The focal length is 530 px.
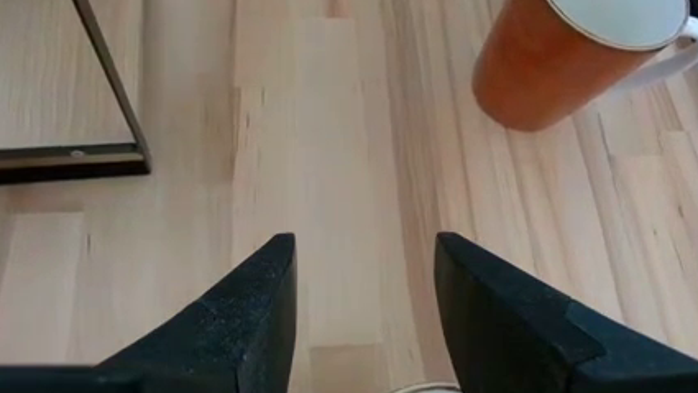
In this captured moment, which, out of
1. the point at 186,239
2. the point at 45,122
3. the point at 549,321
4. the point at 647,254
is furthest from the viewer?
the point at 647,254

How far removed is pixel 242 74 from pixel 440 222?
17.4 cm

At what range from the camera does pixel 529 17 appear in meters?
0.310

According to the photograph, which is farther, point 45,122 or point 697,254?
point 697,254

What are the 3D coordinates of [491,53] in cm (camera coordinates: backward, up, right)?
(-36.4, 9.8, 9.8)

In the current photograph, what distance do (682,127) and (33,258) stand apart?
0.476 metres

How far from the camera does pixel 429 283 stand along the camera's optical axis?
0.350 m

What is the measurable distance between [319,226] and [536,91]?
0.166 metres

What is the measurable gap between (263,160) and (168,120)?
2.78 inches

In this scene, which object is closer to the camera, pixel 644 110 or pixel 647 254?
pixel 647 254

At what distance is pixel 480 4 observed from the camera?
43.8 centimetres

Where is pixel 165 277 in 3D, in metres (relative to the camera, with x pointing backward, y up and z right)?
(-0.322, -0.048, -0.112)

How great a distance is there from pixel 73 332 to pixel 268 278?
0.893 ft

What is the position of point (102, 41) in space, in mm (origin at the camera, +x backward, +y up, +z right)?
(-213, 64, -103)

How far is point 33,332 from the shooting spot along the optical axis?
299mm

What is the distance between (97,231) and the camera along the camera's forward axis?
1.062 feet

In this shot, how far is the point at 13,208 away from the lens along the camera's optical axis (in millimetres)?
319

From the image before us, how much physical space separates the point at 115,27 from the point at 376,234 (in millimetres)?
214

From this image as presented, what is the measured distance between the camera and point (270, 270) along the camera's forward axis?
8.6 cm

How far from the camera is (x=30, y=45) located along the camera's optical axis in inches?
12.20

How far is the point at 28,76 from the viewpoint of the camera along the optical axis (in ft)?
0.994

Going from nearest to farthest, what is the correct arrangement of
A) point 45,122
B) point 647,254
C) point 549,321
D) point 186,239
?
1. point 549,321
2. point 45,122
3. point 186,239
4. point 647,254

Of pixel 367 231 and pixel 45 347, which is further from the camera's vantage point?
pixel 367 231
